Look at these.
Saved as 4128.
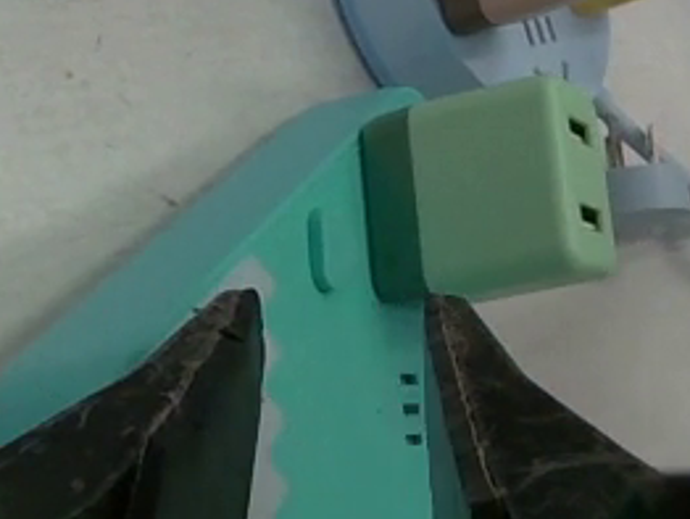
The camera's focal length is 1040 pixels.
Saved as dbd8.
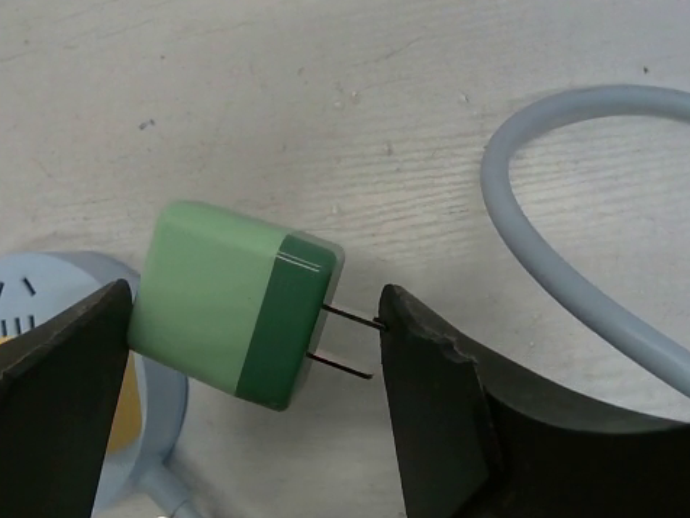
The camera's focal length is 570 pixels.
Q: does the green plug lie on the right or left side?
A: Left
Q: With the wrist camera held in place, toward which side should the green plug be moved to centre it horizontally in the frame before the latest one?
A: Left
